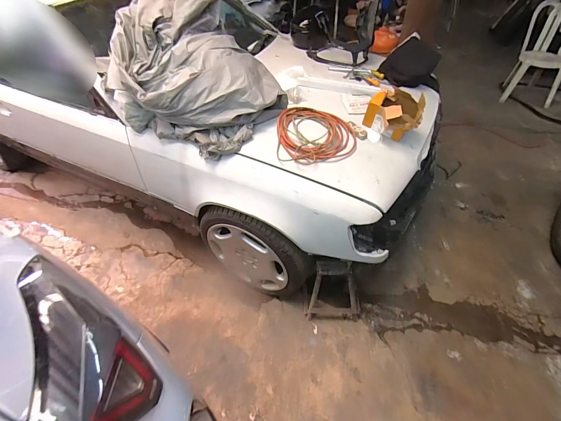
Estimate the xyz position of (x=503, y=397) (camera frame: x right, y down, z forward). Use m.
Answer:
(1.025, 0.862, 1.339)

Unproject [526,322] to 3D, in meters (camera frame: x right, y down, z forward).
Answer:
(1.355, 0.617, 1.598)

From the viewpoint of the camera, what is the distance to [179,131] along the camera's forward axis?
130.1cm

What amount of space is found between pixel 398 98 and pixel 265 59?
2.947 feet

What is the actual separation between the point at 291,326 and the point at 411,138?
113.0cm

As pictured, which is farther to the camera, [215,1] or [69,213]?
[69,213]

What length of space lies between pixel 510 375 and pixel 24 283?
1920 mm

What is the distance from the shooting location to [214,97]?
121.5 cm

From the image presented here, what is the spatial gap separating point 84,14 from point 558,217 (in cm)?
307.5

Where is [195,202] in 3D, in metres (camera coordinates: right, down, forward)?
(-0.429, -0.038, 1.461)

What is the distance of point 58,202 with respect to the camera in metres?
2.351

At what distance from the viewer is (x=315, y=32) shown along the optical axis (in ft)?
6.487

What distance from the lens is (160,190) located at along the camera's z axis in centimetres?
156.1

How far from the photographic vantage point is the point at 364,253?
1.259m

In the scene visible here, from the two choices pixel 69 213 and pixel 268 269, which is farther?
pixel 69 213

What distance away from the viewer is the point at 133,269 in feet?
6.217

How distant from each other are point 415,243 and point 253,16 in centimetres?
205.3

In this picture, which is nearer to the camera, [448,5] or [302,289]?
[302,289]

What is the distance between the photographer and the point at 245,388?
4.564 feet

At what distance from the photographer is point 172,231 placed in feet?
6.895

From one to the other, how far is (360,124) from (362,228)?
51.1 cm

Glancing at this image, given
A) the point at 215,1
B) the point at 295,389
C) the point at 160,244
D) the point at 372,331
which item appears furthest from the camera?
the point at 160,244

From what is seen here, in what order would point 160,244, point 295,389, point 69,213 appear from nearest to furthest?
point 295,389, point 160,244, point 69,213
